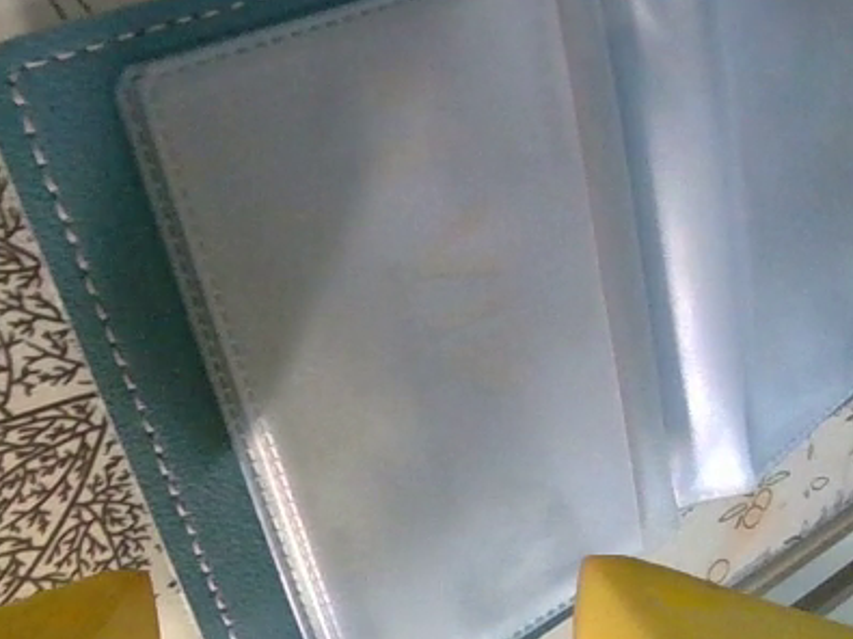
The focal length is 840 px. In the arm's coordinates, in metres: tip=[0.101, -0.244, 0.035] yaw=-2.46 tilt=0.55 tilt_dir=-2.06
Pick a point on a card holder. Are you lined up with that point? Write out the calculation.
Card holder: pixel (350, 182)
Where the gripper would land: (312, 549)
Error right in the image: about 0.006 m
Error up in the image: about 0.045 m
Image right, in the arm's axes = (cos(yaw), sin(yaw)) = (cos(-2.46), sin(-2.46)) = (-0.777, -0.630)
Image up, in the arm's axes = (-sin(yaw), cos(yaw)) = (0.630, -0.777)
Move = error right * image right + error up * image up = 0.006 * (-0.777, -0.630) + 0.045 * (0.630, -0.777) = (0.024, -0.039) m
Target = tip + move = (0.101, -0.244) + (0.024, -0.039) = (0.125, -0.283) m
Length of the move = sqrt(0.024^2 + (-0.039)^2) = 0.046 m
Lined up (within 0.02 m)? 0.046 >= 0.02, so no
